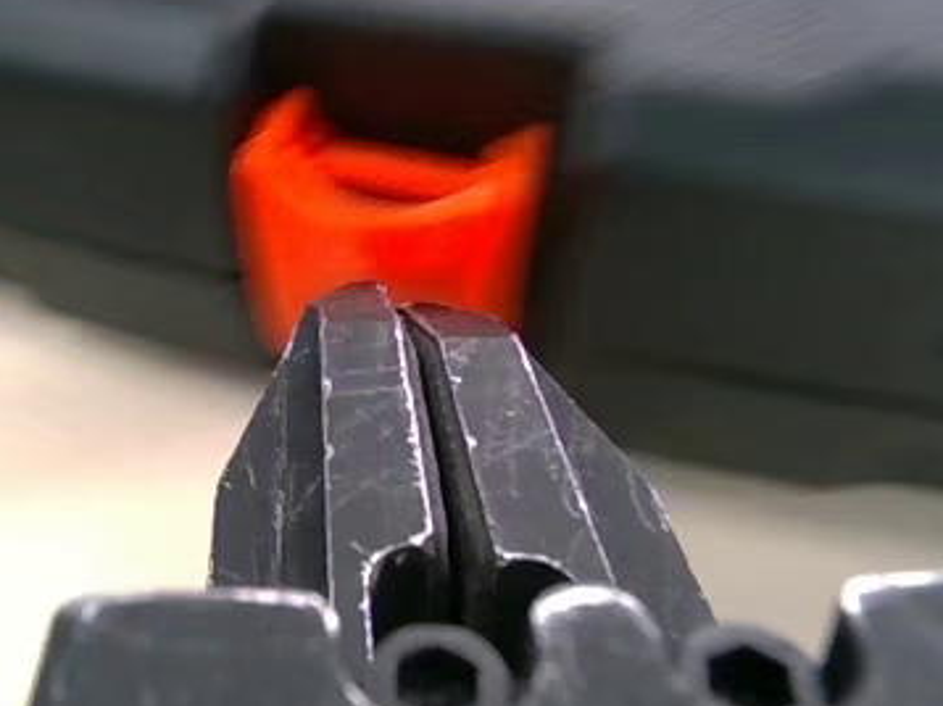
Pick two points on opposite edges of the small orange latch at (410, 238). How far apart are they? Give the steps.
True size ≈ 3.2 cm
Edge pixels: (236, 211), (527, 256)
Apparent size = √((527 − 236)² + (256 − 211)²) = 294 px
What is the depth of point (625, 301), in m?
0.110
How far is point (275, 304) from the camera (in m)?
0.123
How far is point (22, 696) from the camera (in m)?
0.127
